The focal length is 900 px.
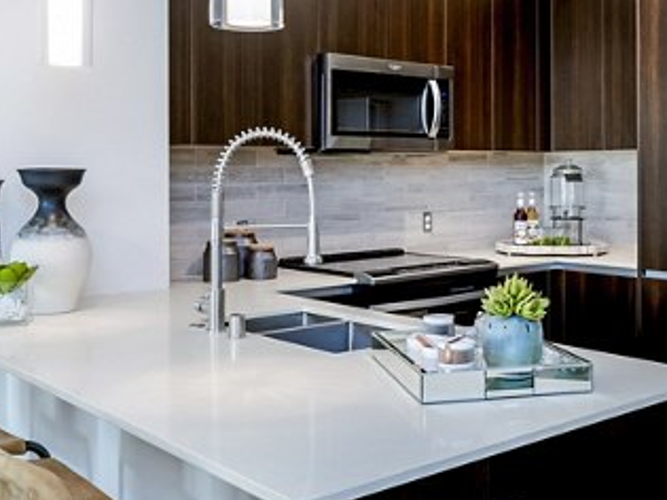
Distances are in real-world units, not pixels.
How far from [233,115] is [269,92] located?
7.1 inches

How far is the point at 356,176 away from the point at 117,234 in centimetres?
135

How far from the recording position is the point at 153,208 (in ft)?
10.8

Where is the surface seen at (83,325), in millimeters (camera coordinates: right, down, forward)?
(-677, 201, 2574)

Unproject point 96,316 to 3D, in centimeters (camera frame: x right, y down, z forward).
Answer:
(-68, 19, 272)

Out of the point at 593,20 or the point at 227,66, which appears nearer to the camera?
the point at 227,66

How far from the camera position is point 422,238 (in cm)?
447

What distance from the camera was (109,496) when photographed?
231 cm

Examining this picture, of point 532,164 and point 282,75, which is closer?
point 282,75

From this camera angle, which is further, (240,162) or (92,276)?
(240,162)

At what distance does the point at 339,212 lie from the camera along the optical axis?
4.17 meters

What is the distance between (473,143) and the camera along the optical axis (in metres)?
4.20

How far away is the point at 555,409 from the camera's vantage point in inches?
62.5

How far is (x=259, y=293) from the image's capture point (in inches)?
125

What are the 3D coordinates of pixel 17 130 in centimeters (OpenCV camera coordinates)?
(-100, -39, 297)

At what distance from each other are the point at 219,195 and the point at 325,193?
1811 millimetres

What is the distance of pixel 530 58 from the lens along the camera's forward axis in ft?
14.4

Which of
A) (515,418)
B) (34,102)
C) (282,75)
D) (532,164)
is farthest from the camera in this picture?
(532,164)

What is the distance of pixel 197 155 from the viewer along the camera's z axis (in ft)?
12.2

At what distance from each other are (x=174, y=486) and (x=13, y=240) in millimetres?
1081

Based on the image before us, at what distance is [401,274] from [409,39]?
3.64 feet

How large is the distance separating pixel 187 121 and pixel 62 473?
1.45 metres

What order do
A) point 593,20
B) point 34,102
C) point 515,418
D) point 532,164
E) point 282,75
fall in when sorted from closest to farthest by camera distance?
point 515,418
point 34,102
point 282,75
point 593,20
point 532,164
